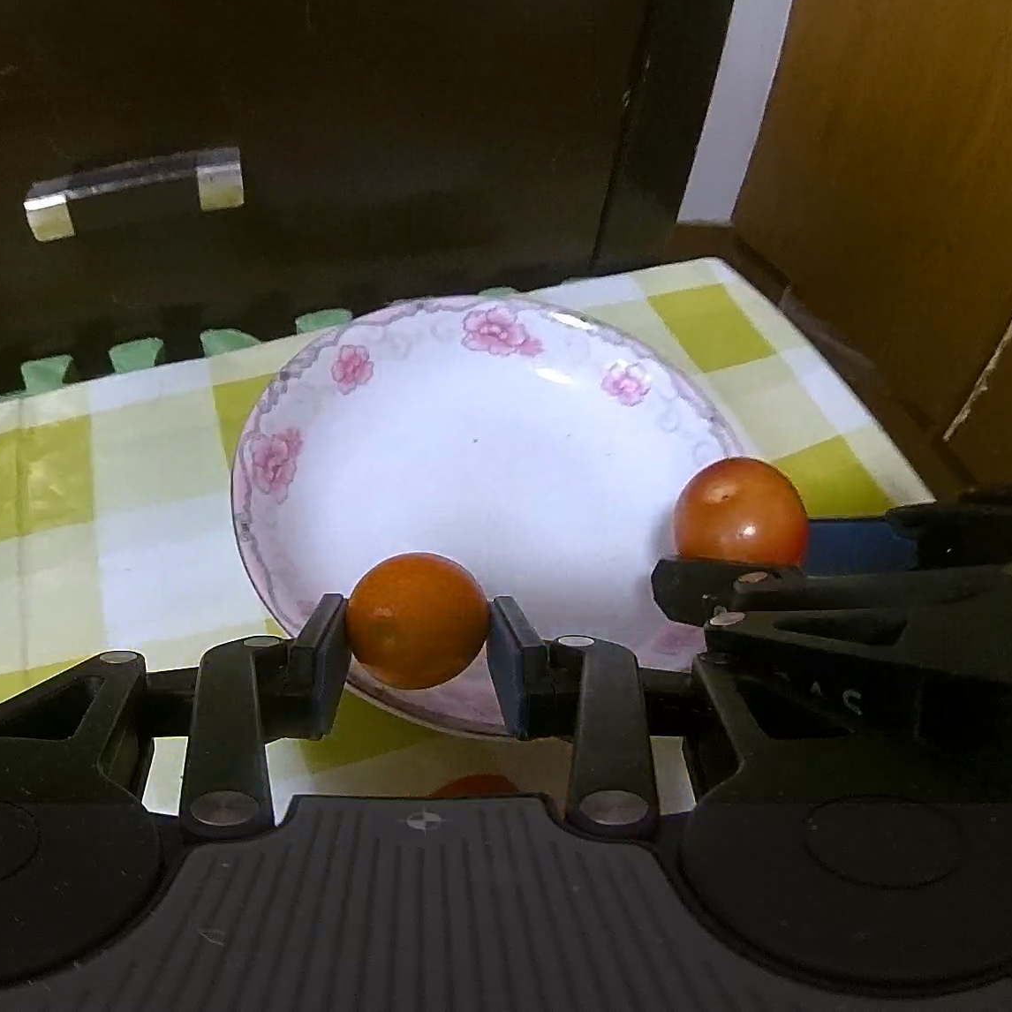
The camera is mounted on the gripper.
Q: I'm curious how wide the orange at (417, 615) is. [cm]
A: The breadth of the orange at (417, 615) is about 3.2 centimeters.
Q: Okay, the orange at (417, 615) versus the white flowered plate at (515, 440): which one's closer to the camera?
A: In the depth comparison of the orange at (417, 615) and the white flowered plate at (515, 440), the closer one is the orange.
